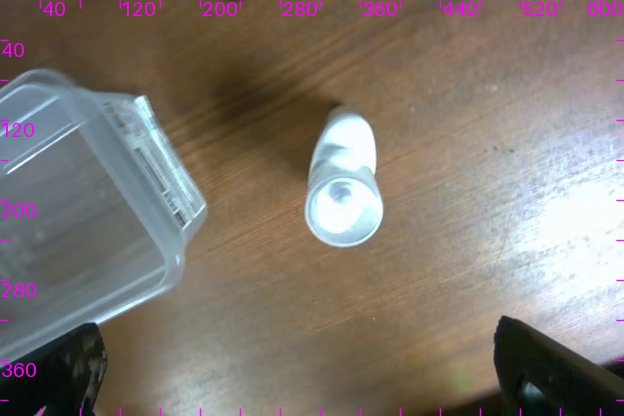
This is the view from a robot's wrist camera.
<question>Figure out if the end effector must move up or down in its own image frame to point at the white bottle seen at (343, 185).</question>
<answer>up</answer>
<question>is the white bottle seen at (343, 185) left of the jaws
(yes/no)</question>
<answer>No.</answer>
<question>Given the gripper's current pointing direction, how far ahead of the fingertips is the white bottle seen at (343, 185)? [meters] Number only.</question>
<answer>0.063</answer>
